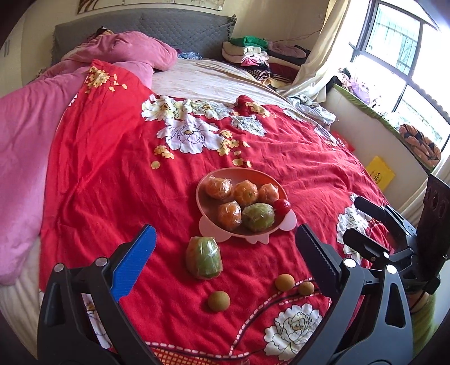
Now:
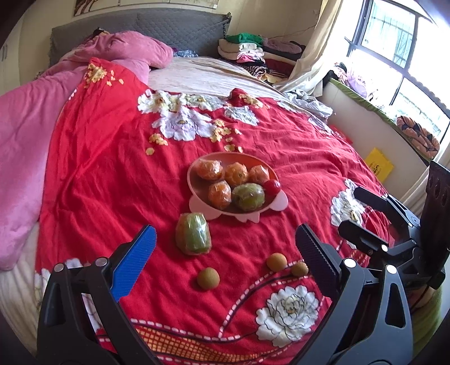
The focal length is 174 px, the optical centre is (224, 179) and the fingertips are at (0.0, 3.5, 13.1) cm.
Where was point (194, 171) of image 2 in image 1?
[203, 189]
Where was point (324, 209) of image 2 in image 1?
[331, 227]
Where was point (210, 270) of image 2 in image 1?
[221, 294]
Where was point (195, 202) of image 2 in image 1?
[204, 223]
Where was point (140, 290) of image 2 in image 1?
[151, 314]
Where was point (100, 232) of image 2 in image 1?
[106, 253]
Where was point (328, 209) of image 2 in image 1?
[335, 227]
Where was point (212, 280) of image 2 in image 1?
[223, 303]
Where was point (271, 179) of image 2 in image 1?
[281, 198]
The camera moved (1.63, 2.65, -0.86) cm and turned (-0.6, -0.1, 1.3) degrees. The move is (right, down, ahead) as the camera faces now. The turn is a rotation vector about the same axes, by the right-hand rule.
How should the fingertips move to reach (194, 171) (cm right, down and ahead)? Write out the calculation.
In image 1: (203, 189)
Lens distortion: small
Corrected for the turn = (203, 189) rotated by (0.6, 0.1, -1.3) degrees = (204, 188)
Shift in y = 188 - 171 = 17 px
Pixels from centre = 188 - 179 = 9 px
Depth = (focal length * move down - pixels from centre * move ahead) / shift = (174 * 2.65 - 9 * (-0.86)) / 17 = (461.1 - (-7.74)) / 17 = 468.84 / 17 = 27.6 cm
Right of the camera = (x - centre x) * depth / focal length = (194 - 224) * 27.6 / 174 = -4.8 cm
Down from the camera = (y - centre y) * depth / focal length = (171 - 179) * 27.6 / 174 = -1.3 cm
Offset = (right, down, depth) - fingertips = (-4.8, -1.3, 27.6) - (0.0, 3.5, 13.1) = (-4.8, -4.8, 14.5) cm
Between the fingers? no
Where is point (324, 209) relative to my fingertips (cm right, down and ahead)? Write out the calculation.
In image 1: (331, 227)
Lens distortion: too large to triangulate
Depth by eye ~ 28.0 cm
Right of the camera ~ 18.5 cm
Down from the camera ~ 5.6 cm
Offset = (right, down, depth) - fingertips = (18.5, 5.6, 28.0) - (0.0, 3.5, 13.1) = (18.5, 2.1, 14.9) cm
Between the fingers? no
